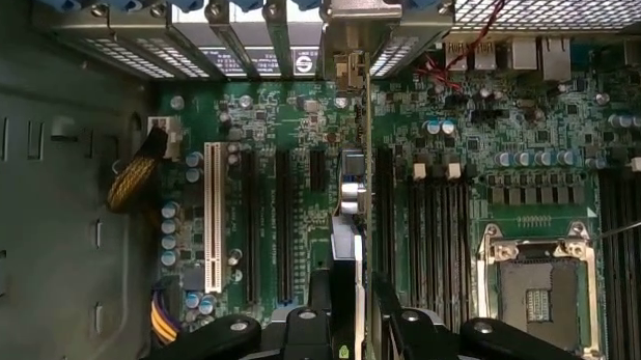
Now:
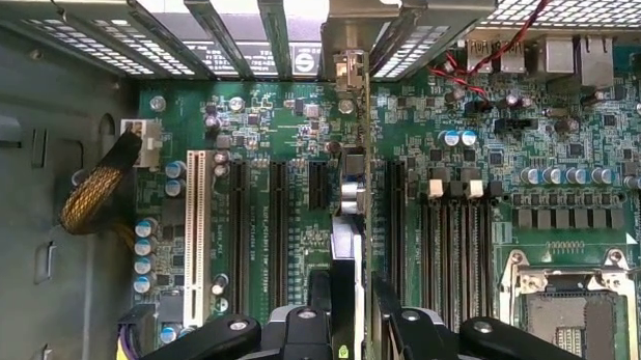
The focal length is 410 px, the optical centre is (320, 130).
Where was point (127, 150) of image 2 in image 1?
[158, 143]
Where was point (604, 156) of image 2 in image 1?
[567, 140]
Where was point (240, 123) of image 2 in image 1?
[249, 118]
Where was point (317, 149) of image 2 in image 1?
[317, 140]
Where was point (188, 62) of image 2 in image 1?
[205, 67]
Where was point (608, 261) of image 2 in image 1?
[571, 232]
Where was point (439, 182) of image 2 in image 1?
[422, 165]
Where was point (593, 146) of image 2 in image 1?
[558, 132]
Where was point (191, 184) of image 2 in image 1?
[208, 171]
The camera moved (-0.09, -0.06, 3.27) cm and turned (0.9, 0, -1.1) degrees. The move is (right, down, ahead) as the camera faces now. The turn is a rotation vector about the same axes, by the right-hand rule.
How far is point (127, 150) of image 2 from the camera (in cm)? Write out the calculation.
Same point in image 1: (158, 143)
Lens distortion: small
Corrected for the turn = (158, 143) rotated by (-0.9, 0, 1.1) degrees = (158, 146)
Shift in x = 158 - 127 = 31 px
Pixels from centre = 158 - 320 = -162 px
Depth = (focal length · move right - pixels from centre · move ahead) / shift = (410 · (-0.09) - (-162) · 3.27) / 31 = (-36.9 - (-529.74)) / 31 = 492.84 / 31 = 15.9 cm
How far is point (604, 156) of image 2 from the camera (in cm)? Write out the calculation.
Same point in image 1: (567, 140)
Lens distortion: small
Corrected for the turn = (567, 140) rotated by (-0.9, 0, 1.1) degrees = (567, 151)
Shift in x = 567 - 604 = -37 px
Pixels from centre = 567 - 320 = 247 px
Depth = (focal length · move right - pixels from centre · move ahead) / shift = (410 · (-0.09) - 247 · 3.27) / (-37) = (-36.9 - 807.69) / (-37) = -844.59 / (-37) = 22.8 cm
